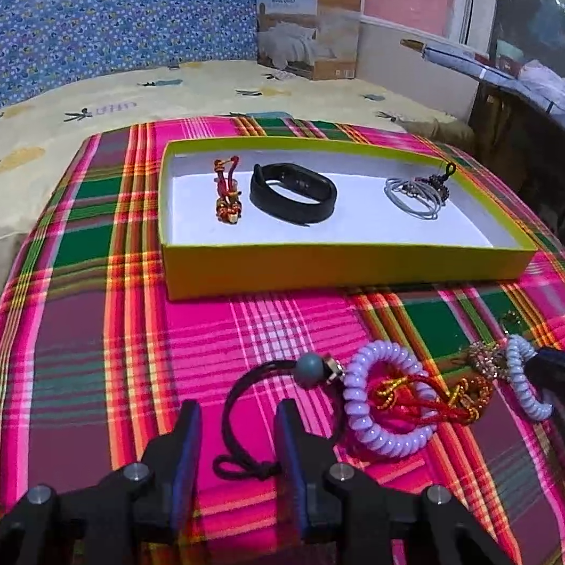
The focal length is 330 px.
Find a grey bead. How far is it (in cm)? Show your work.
Location: (308, 373)
Opposite edges: (301, 355), (316, 385)
Apparent size = sqrt((316 - 301)^2 + (385 - 355)^2) = 34 px
Actual size ≈ 1.4 cm
Distance from the camera = focal length * actual size / apparent size = 330 * 1.4 / 34 = 13.6 cm
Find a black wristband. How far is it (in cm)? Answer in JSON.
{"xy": [296, 178], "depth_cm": 23.0}
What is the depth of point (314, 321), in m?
0.160
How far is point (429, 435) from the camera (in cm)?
11.7
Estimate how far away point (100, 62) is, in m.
0.898
